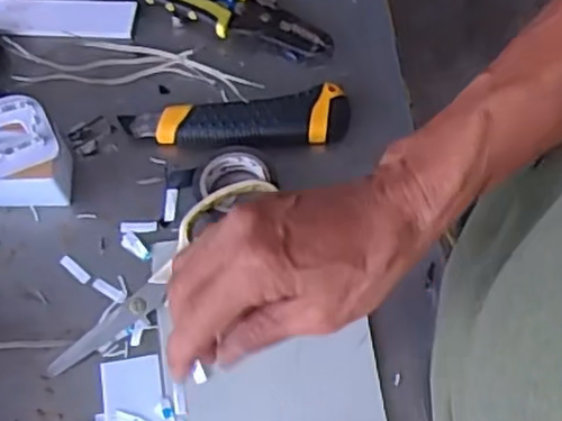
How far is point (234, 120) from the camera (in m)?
0.535
